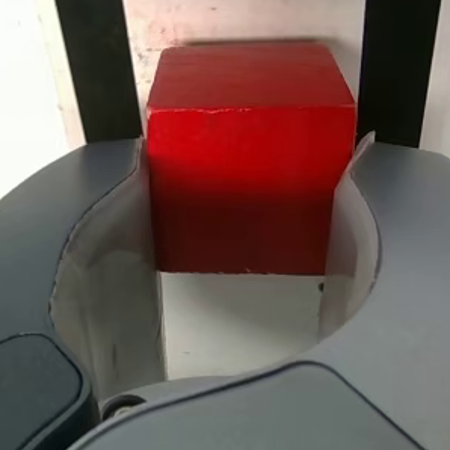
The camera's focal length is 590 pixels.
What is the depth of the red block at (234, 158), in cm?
10.9
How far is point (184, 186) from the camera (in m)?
0.115
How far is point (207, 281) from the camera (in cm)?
21.0
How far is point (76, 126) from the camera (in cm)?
17.6
